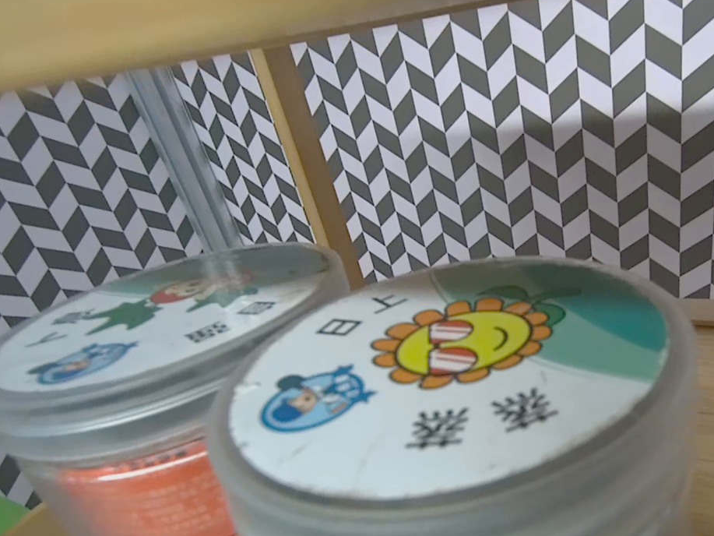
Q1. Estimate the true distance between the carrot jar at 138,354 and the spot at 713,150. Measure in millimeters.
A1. 371

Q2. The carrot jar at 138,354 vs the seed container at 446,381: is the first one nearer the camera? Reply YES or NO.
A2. NO

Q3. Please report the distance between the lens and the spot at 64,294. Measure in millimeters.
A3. 624

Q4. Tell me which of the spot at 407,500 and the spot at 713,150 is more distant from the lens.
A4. spot at 713,150

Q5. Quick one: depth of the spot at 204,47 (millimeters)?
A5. 84

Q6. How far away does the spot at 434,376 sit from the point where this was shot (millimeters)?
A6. 86

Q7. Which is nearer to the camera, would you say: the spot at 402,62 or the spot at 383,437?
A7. spot at 383,437

